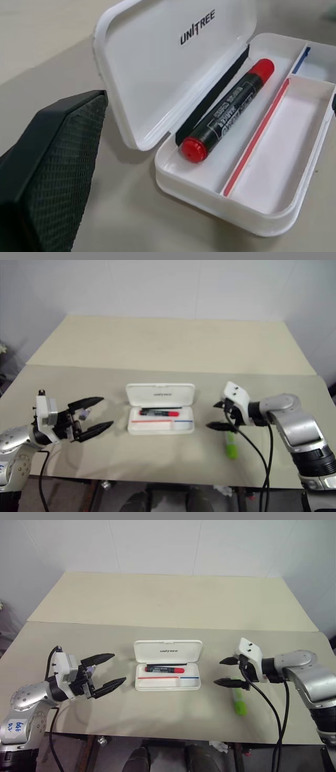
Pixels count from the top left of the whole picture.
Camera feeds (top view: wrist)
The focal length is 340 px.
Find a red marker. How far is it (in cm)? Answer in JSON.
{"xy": [231, 108], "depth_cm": 23.1}
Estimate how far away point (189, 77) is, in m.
0.236
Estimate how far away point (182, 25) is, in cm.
21.9
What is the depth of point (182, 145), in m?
0.206
